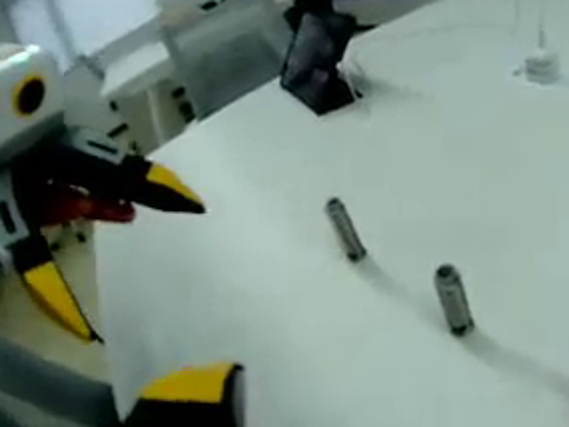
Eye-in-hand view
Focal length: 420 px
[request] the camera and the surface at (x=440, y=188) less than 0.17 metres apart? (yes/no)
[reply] no
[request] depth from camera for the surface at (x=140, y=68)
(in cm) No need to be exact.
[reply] 205 centimetres
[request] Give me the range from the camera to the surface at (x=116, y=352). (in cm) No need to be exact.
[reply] 38 centimetres
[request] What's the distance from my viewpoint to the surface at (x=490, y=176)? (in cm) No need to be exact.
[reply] 34 centimetres
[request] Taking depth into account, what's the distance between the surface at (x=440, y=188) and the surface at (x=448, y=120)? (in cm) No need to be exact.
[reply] 13 centimetres
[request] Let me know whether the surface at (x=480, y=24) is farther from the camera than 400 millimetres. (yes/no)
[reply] yes
